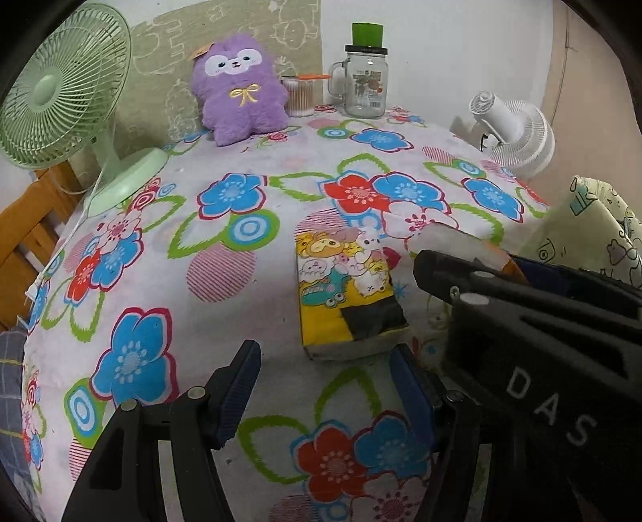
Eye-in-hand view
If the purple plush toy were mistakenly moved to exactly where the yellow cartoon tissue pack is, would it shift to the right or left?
right
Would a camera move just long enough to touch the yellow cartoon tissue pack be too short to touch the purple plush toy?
yes
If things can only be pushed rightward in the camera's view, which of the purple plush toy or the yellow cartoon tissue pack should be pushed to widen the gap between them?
the yellow cartoon tissue pack
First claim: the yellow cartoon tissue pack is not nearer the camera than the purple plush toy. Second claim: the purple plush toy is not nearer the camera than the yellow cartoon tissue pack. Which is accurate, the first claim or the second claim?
the second claim
